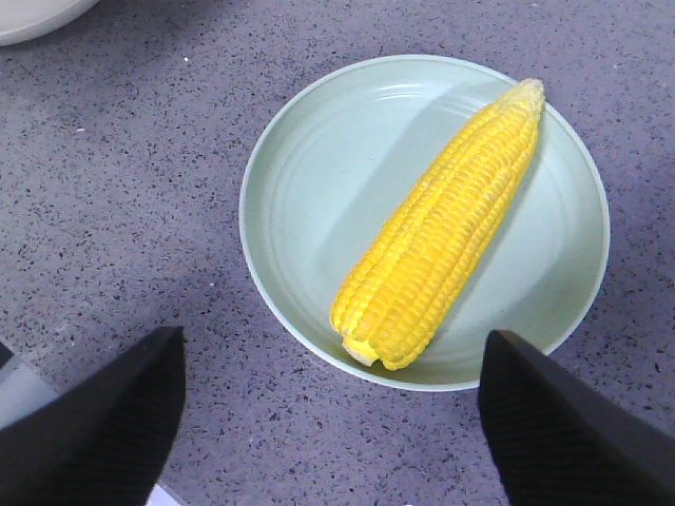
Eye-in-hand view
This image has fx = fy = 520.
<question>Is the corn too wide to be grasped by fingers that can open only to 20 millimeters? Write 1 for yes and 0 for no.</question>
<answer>1</answer>
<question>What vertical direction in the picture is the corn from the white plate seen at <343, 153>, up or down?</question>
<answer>down</answer>
